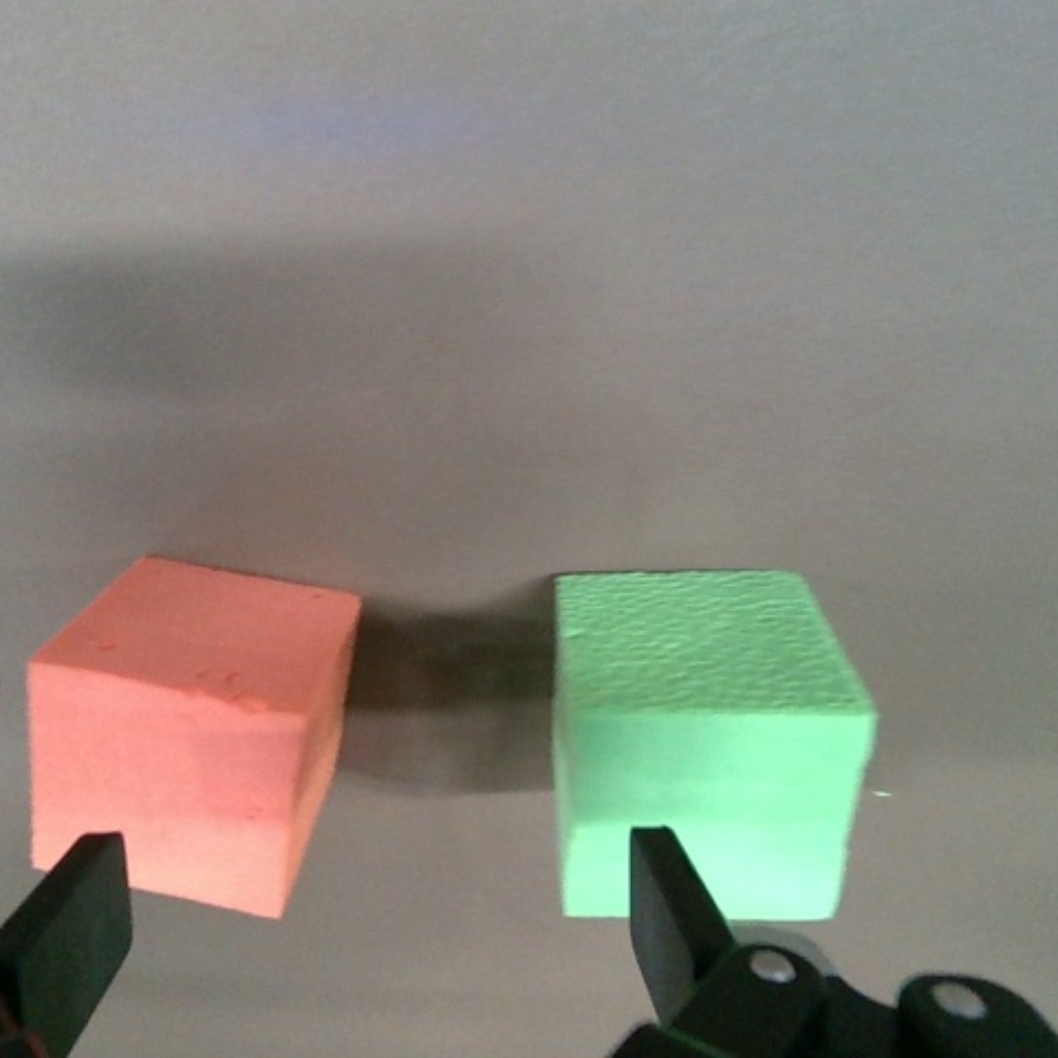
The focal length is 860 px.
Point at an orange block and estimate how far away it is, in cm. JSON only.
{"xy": [190, 695], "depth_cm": 17.8}
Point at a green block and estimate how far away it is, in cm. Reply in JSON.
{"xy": [713, 706], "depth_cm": 17.0}
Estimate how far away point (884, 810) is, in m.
0.249
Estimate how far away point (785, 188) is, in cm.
17.3
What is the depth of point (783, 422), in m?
0.196
